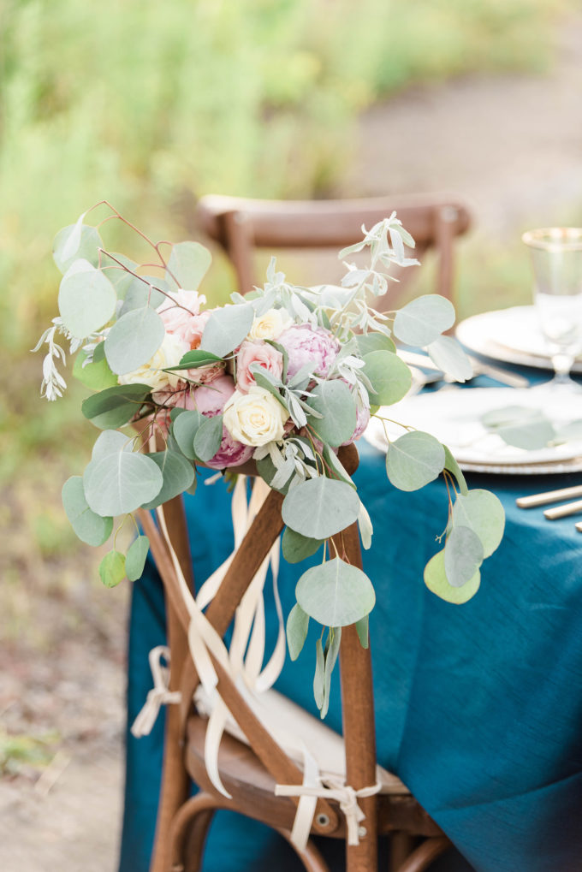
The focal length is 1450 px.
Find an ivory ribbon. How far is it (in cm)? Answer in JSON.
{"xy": [239, 661], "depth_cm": 168.4}
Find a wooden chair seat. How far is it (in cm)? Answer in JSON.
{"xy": [263, 784], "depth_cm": 170.7}
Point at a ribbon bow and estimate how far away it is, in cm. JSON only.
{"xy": [339, 796], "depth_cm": 162.5}
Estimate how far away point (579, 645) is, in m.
1.549
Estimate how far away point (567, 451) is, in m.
1.719
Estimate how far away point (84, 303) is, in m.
1.331
